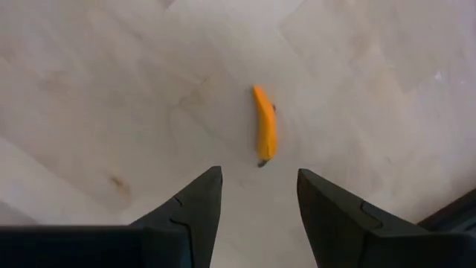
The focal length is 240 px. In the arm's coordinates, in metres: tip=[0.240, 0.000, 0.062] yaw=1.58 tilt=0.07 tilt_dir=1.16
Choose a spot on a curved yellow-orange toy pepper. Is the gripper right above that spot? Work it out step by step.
Curved yellow-orange toy pepper: pixel (265, 107)
Spot straight below the gripper: (248, 124)
Offset right in the image ≈ 0.011 m
Offset up in the image ≈ 0.013 m
Image right, in the arm's axes = (cos(yaw), sin(yaw)) = (cos(1.58), sin(1.58)) = (-0.009, 1.000)
Image up, in the arm's axes = (-sin(yaw), cos(yaw)) = (-1.000, -0.009)
Move = offset right × image right + offset up × image up = 0.011 × (-0.009, 1.000) + 0.013 × (-1.000, -0.009) = (-0.013, 0.011) m
New position = tip + move = (0.240, 0.000) + (-0.013, 0.011) = (0.227, 0.011) m
Distance to move = √((-0.013)² + 0.011²) = 0.017 m
Lined up (within 0.02 m)? 0.017 < 0.02, so yes
